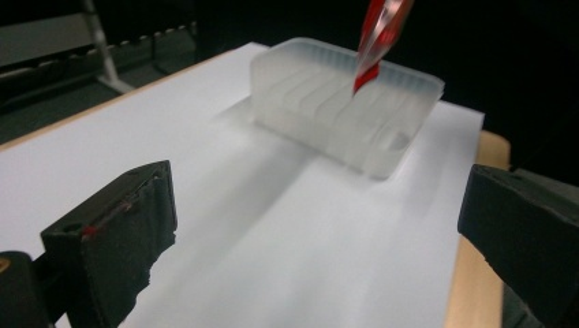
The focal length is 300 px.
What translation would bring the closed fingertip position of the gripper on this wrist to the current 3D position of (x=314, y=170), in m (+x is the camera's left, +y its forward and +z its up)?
(-0.022, 0.260, 0.000)

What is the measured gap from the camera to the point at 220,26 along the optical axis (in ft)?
4.786

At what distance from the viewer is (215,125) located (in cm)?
42.8

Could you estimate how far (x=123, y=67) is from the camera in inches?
77.06

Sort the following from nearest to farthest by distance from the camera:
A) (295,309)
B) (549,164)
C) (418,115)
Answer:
(295,309), (418,115), (549,164)

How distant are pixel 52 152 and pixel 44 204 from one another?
88 millimetres

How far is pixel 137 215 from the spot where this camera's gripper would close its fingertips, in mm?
63

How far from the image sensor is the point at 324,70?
0.459m

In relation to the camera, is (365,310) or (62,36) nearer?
(365,310)

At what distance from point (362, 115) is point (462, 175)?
0.156 m

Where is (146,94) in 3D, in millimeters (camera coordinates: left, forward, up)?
(230, 475, 111)

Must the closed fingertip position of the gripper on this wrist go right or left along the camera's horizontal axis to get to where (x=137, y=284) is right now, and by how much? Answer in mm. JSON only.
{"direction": "left", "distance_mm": 47}

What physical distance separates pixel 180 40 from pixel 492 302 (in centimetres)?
261.9

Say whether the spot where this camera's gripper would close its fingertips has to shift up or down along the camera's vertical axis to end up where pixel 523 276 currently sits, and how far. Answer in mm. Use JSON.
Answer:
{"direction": "down", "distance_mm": 19}

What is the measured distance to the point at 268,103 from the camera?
1.301 ft

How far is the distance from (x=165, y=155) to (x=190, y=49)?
7.082 feet

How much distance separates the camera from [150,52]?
2.165 meters

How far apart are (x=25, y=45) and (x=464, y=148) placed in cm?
182.0

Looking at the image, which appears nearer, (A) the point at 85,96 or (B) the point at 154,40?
(A) the point at 85,96

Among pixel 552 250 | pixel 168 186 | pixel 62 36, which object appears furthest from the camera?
pixel 62 36

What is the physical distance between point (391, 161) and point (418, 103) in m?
0.113

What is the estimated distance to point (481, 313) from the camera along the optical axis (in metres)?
0.268

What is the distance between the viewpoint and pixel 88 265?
2.19 inches

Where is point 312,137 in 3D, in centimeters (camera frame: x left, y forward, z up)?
(-2.9, 38.7, 3.5)

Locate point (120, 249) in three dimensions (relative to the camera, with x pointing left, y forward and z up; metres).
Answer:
(0.037, 0.065, -0.019)

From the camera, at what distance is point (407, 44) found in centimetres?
103.4
